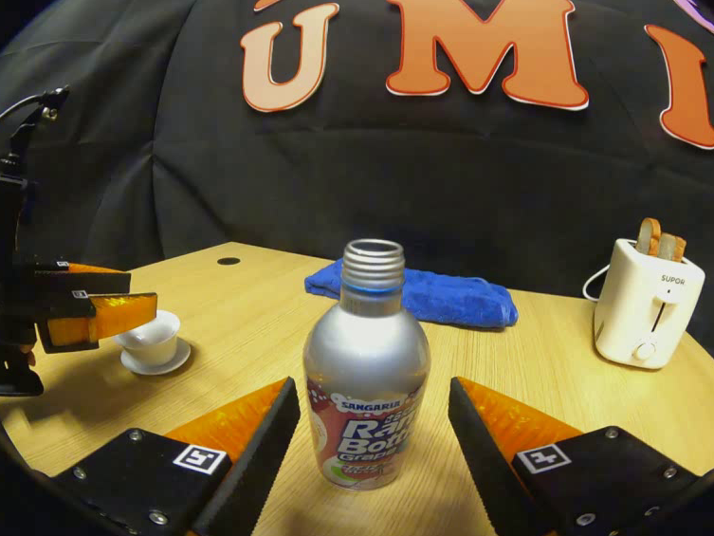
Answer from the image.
**What is the true 3D distance from pixel (x=485, y=294) to pixel (x=119, y=207)?**
about 0.909 m

**Which of pixel (x=485, y=294) and pixel (x=119, y=207) is at the greater distance from the camera?**
pixel (x=119, y=207)

**Is pixel (x=616, y=285) farther from the camera than pixel (x=403, y=49)?**
no

